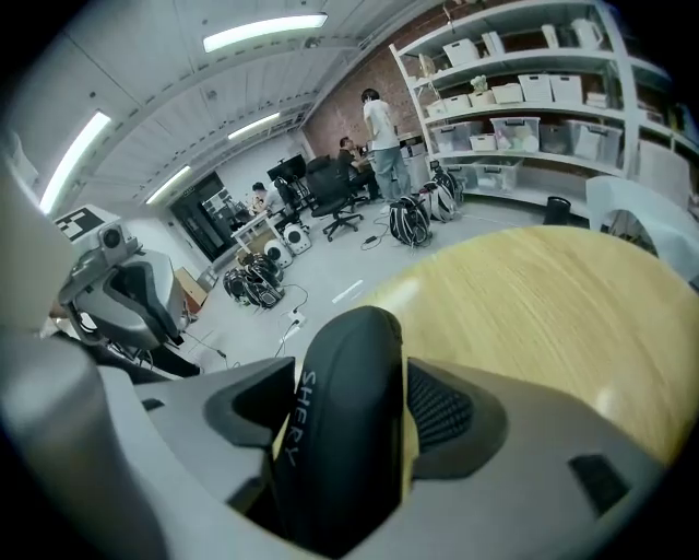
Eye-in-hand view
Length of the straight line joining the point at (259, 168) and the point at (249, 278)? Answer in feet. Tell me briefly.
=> The distance is about 14.4 feet.
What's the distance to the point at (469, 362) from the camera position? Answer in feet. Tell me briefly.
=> 0.3 feet.
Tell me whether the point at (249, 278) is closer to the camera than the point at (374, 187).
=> yes
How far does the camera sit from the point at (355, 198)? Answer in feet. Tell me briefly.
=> Looks like 9.5 feet.
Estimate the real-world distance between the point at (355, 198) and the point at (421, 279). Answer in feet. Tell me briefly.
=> roughly 10.1 feet
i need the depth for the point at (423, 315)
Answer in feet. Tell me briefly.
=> Approximately 0.5 feet.
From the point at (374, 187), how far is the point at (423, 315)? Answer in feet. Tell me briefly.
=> Somewhere around 9.9 feet.
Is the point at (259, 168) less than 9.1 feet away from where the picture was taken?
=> no
